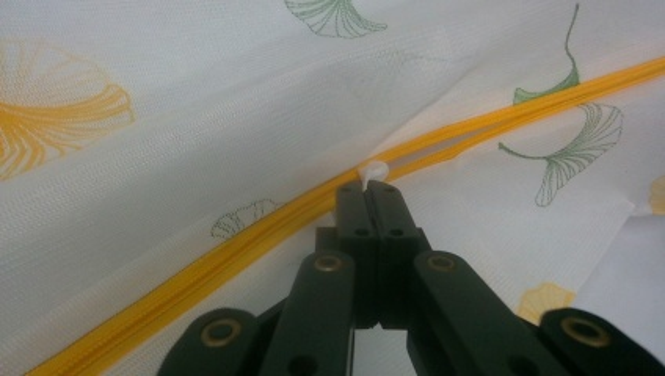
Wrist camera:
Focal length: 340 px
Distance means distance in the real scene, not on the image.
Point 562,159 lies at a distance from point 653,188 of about 2.8 inches.
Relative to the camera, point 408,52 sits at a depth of 5.2 inches.
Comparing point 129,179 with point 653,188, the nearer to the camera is point 129,179.
